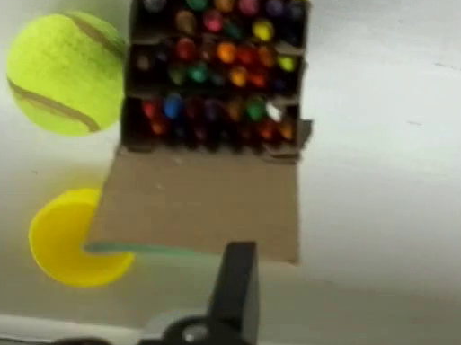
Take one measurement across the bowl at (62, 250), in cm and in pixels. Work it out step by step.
Actual span ≈ 6.0 cm
Opposite edges: (53, 198), (97, 286)
Span in the image = √((97 − 53)² + (286 − 198)²) = 98 px
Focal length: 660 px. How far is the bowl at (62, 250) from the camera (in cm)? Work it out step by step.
Depth = focal length × actual span / span in the image = 660 × 6.0 / 98 = 40.4 cm
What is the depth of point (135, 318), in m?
0.444
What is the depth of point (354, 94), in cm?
38.1
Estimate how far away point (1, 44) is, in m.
0.357
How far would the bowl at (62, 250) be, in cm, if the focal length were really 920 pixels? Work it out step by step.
Depth = focal length × actual span / span in the image = 920 × 6.0 / 98 = 56.3 cm
